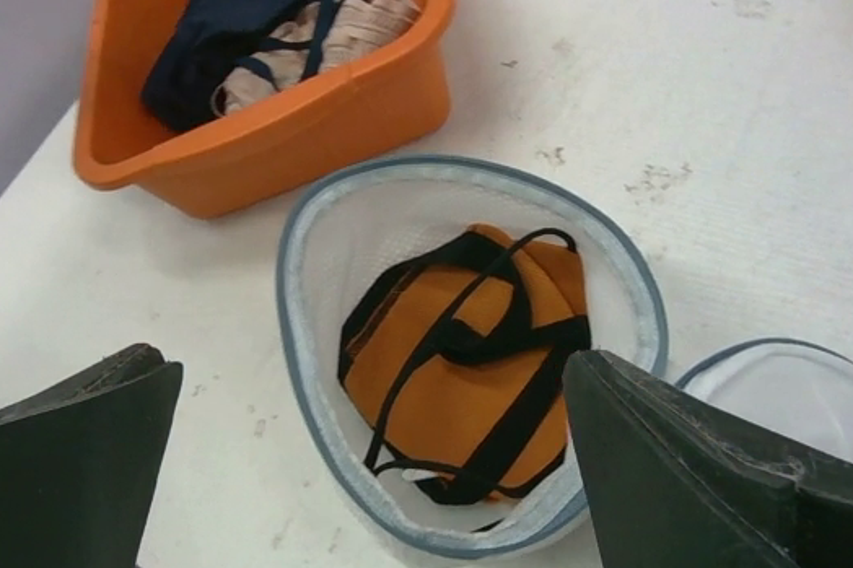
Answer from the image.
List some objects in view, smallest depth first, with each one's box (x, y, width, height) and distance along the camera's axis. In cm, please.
white mesh basket: [277, 156, 390, 404]; 34.4 cm
orange black fabric bag: [337, 225, 254, 281]; 35.7 cm

